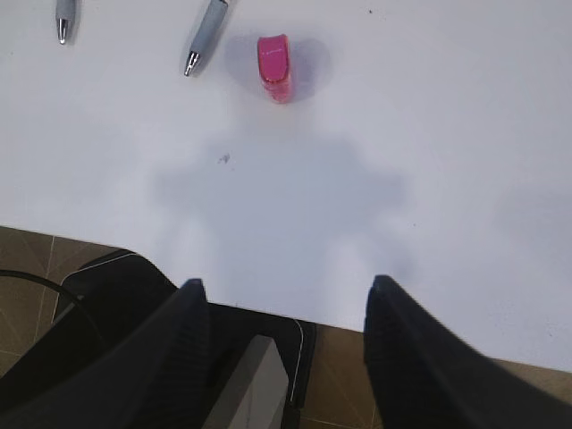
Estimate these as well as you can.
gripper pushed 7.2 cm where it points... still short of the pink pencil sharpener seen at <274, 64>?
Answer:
yes
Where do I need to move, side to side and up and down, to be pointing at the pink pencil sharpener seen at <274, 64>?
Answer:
0.2 cm left / 3.7 cm up
